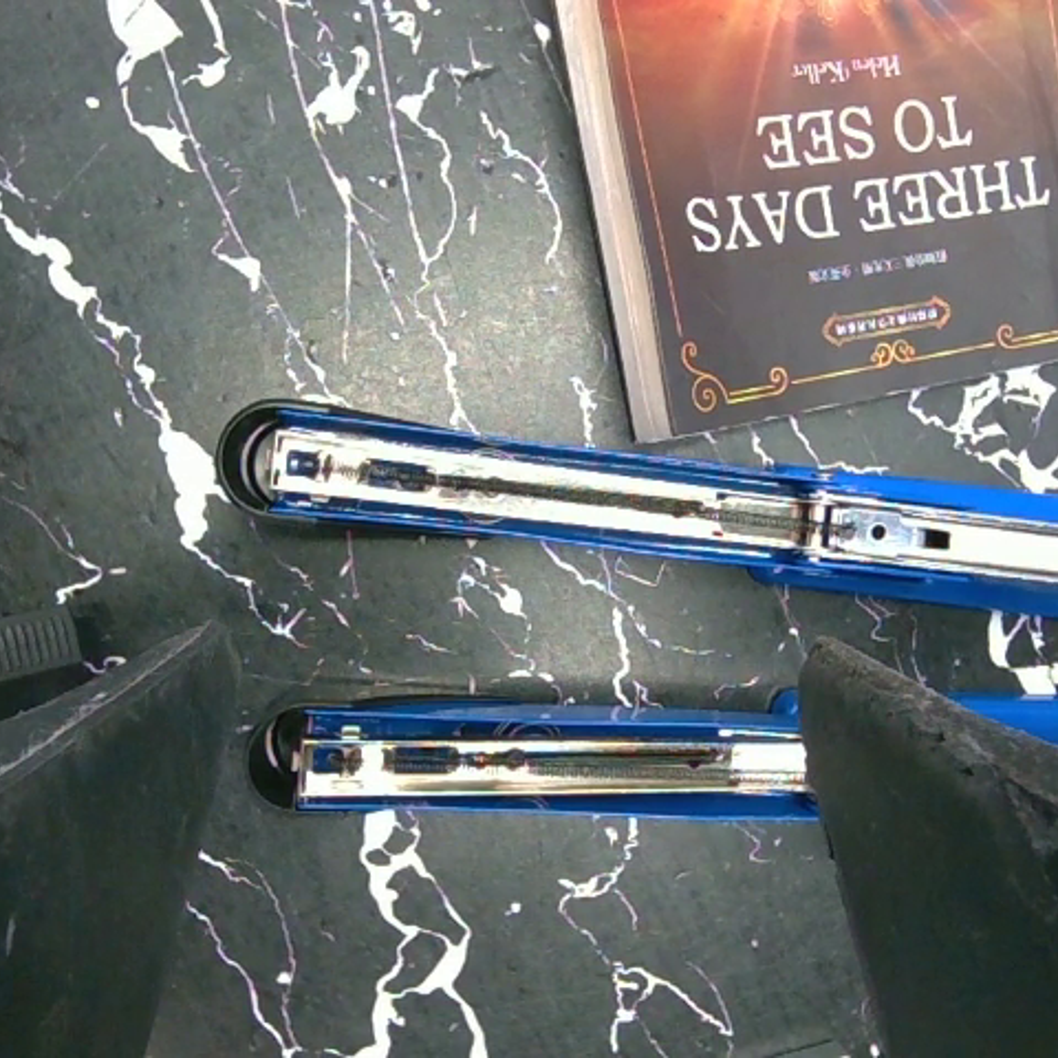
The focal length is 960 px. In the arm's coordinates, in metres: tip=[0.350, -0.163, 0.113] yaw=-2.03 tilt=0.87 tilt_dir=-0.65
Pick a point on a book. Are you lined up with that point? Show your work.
Book: pixel (832, 137)
Spot straight below the gripper: (434, 597)
Offset right in the picture: about 0.102 m
Offset up in the picture: about 0.119 m
Picture right, in the arm's axes = (cos(yaw), sin(yaw)) = (cos(-2.03), sin(-2.03)) = (-0.443, -0.896)
Picture up, in the arm's axes = (-sin(yaw), cos(yaw)) = (0.896, -0.443)
Move = offset right * picture right + offset up * picture up = 0.102 * (-0.443, -0.896) + 0.119 * (0.896, -0.443) = (0.061, -0.144) m
Target = tip + move = (0.350, -0.163) + (0.061, -0.144) = (0.411, -0.307) m
Distance to move = sqrt(0.061^2 + (-0.144)^2) = 0.156 m
Lined up (within 0.02 m)? 0.156 >= 0.02, so no
